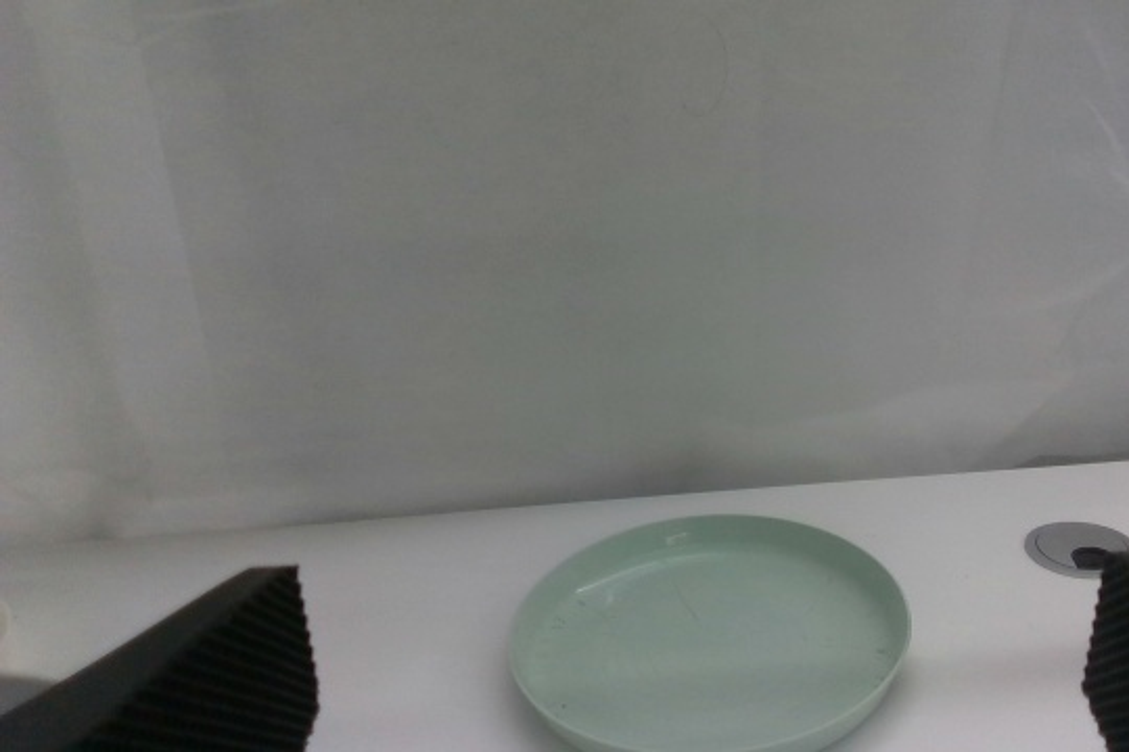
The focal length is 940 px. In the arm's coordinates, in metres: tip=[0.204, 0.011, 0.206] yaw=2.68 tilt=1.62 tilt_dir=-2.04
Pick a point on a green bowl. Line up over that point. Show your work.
Green bowl: pixel (711, 625)
Where the gripper would land: below the picture
Gap right in the picture: about 0.002 m
Gap up in the picture: about 0.301 m
Picture right, in the arm's axes = (cos(yaw), sin(yaw)) = (cos(2.68), sin(2.68)) = (-0.895, 0.445)
Picture up, in the arm's axes = (-sin(yaw), cos(yaw)) = (-0.445, -0.895)
Move = gap right * picture right + gap up * picture up = 0.002 * (-0.895, 0.445) + 0.301 * (-0.445, -0.895) = (-0.136, -0.269) m
Goal = tip + move = (0.204, 0.011) + (-0.136, -0.269) = (0.068, -0.258) m
Length of the move = sqrt((-0.136)^2 + (-0.269)^2) = 0.301 m
Already lined up (within 0.02 m)? 0.301 >= 0.02, so no
